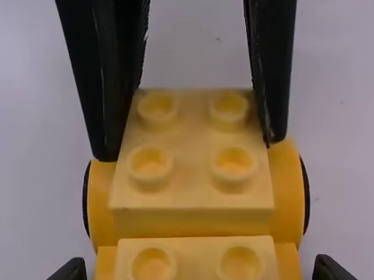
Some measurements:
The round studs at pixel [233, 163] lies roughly 3.7 cm from the fingertips.
